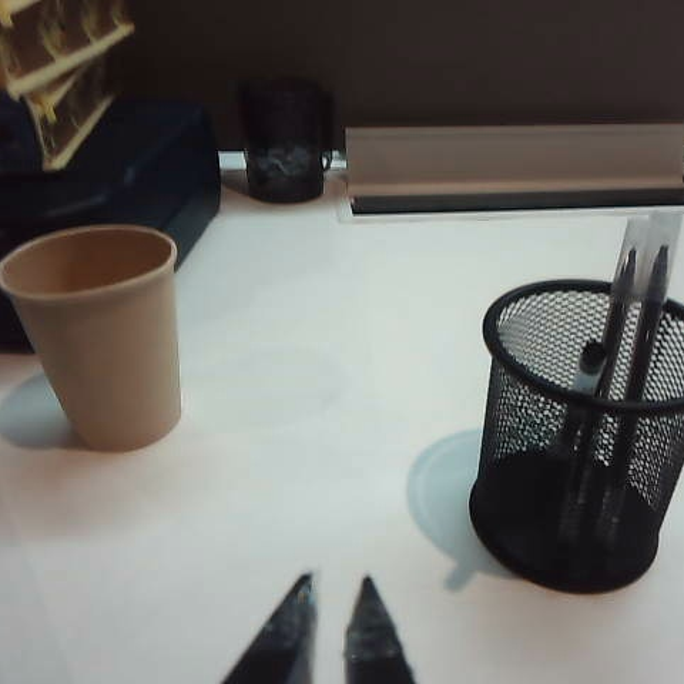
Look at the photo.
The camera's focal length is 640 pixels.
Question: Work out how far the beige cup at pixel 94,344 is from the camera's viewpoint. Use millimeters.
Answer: Approx. 286 mm

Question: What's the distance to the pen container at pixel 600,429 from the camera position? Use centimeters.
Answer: Approx. 22.0 cm

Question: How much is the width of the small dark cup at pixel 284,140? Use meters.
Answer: Approx. 0.080 m

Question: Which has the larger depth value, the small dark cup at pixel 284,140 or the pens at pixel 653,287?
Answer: The small dark cup

